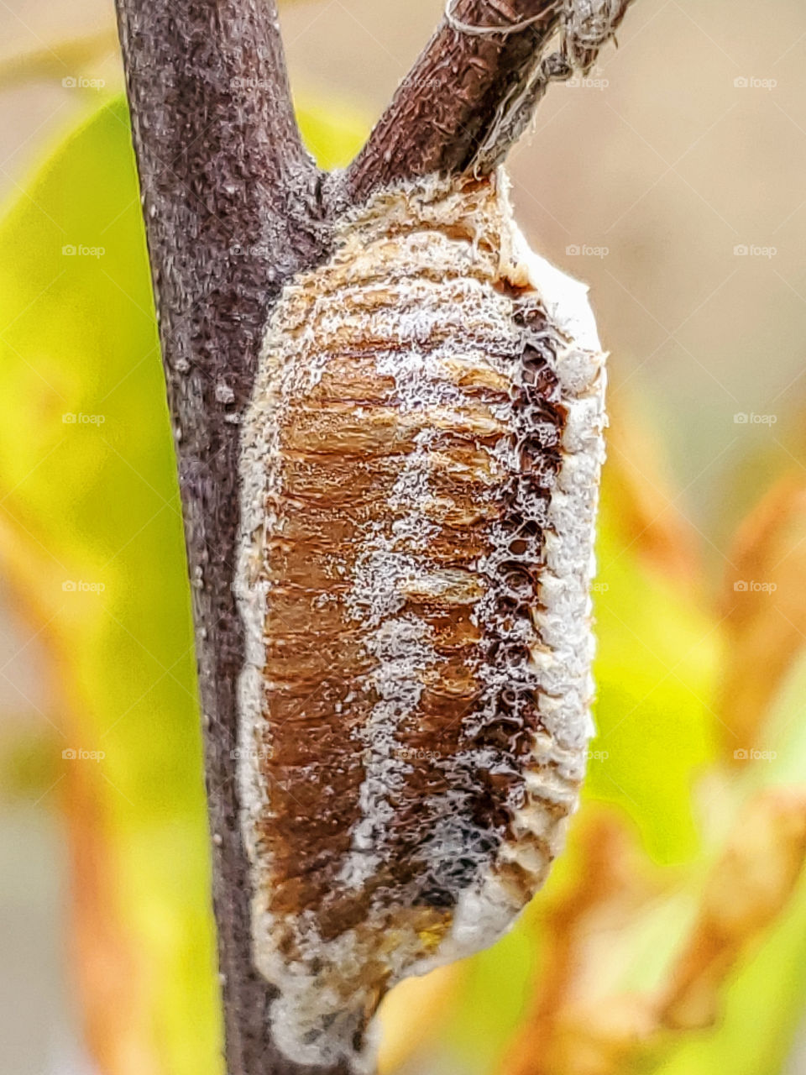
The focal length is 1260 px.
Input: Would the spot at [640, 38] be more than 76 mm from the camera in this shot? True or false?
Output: False
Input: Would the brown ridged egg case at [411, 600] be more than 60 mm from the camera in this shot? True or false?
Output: False
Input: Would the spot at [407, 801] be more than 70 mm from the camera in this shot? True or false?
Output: False
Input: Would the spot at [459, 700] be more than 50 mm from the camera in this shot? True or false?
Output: False
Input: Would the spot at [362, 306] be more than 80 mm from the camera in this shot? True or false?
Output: False
